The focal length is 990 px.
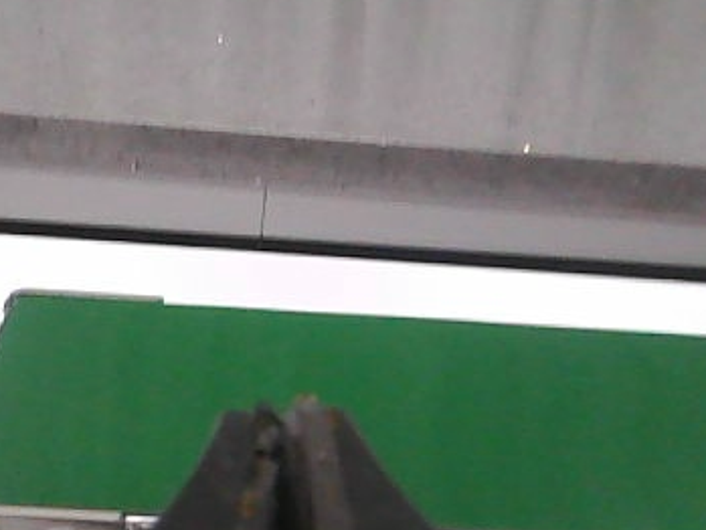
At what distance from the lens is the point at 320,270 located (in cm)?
68.1

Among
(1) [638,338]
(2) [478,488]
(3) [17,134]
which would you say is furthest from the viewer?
(3) [17,134]

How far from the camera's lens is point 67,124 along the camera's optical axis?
628 millimetres

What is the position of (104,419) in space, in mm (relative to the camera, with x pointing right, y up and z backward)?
(-107, -67, -422)

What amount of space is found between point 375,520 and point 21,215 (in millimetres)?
627

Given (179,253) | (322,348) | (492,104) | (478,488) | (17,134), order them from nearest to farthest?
(478,488)
(322,348)
(17,134)
(179,253)
(492,104)

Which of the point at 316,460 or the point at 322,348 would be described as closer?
the point at 316,460

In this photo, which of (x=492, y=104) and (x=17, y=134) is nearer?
(x=17, y=134)

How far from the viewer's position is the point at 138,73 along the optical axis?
2.319ft

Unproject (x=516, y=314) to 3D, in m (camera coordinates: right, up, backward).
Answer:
(0.107, -0.032, -0.662)

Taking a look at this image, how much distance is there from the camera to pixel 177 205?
0.674m

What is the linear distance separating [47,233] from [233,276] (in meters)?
0.137

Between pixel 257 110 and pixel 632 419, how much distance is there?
1.083ft

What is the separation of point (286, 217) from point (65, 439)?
12.03 inches

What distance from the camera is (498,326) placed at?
0.521 m

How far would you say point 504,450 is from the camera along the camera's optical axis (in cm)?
43.9

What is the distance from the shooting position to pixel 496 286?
69.0cm

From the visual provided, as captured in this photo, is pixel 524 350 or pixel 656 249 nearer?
pixel 524 350

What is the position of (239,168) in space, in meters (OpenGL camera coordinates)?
(-0.076, 0.064, -0.657)

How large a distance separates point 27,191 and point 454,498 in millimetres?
390

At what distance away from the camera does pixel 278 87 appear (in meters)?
0.709

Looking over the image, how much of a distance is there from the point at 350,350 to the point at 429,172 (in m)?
0.212

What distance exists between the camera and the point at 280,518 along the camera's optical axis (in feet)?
0.373
